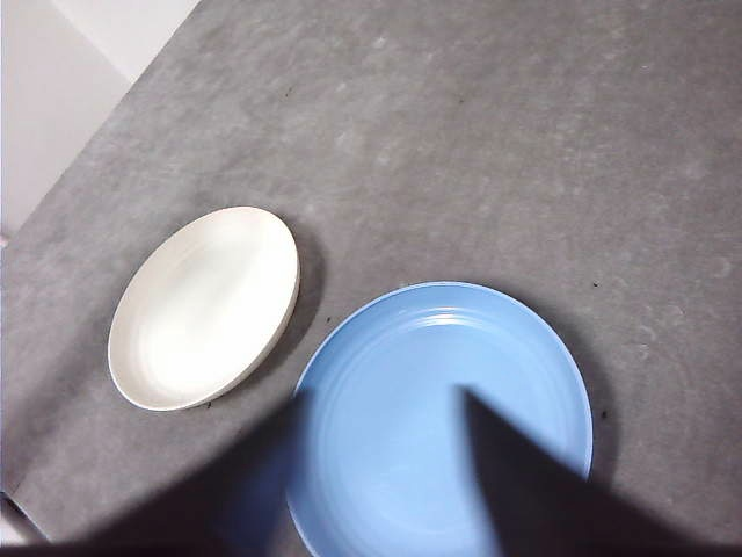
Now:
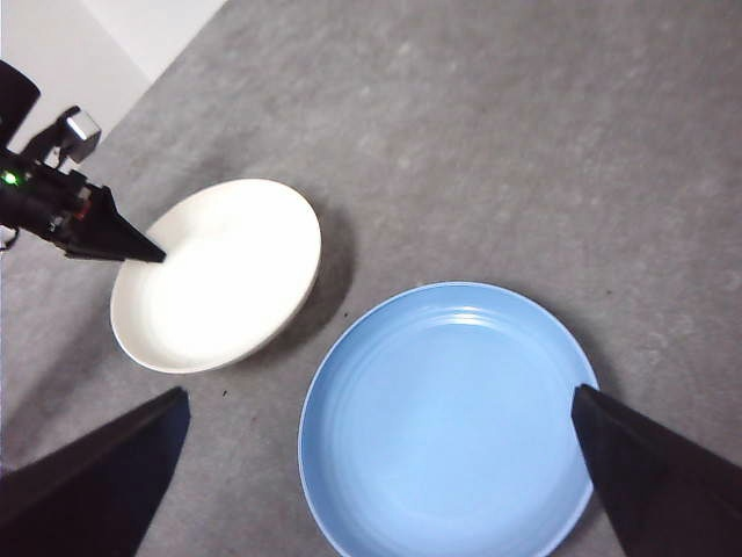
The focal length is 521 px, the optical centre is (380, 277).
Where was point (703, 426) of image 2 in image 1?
[695, 421]
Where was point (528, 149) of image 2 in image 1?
[508, 139]
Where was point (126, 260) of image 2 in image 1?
moved
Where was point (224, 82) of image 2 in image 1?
[200, 85]
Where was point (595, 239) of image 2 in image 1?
[579, 230]
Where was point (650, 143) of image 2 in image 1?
[633, 127]
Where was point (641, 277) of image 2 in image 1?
[627, 268]
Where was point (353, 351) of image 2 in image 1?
[335, 357]
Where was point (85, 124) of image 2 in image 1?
moved
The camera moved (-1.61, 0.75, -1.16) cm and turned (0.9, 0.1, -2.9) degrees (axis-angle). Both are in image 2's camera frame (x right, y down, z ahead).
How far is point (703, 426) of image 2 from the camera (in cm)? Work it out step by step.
In image 1: (695, 421)
Lens distortion: small
Corrected for the turn = (695, 421) rotated by (-0.9, -0.1, 2.9) degrees = (687, 446)
Parallax in y = 446 − 426 = 20 px
Pixels from centre = 446 − 277 = 169 px
Depth = (focal length × move down − pixels from centre × move ahead) ÷ parallax = (521 × 0.75 − 169 × (-1.16)) ÷ 20 = (390.75 − (-196.04)) ÷ 20 = 586.79 ÷ 20 = 29.3 cm
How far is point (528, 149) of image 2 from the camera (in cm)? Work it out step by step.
In image 1: (508, 139)
Lens distortion: small
Corrected for the turn = (508, 139) rotated by (-0.9, -0.1, 2.9) degrees = (513, 154)
Parallax in x = 513 − 528 = -15 px
Pixels from centre = 513 − 380 = 133 px
Depth = (focal length × move right − pixels from centre × move ahead) ÷ parallax = (521 × (-1.61) − 133 × (-1.16)) ÷ (-15) = (-838.81 − (-154.28)) ÷ (-15) = -684.53 ÷ (-15) = 45.6 cm
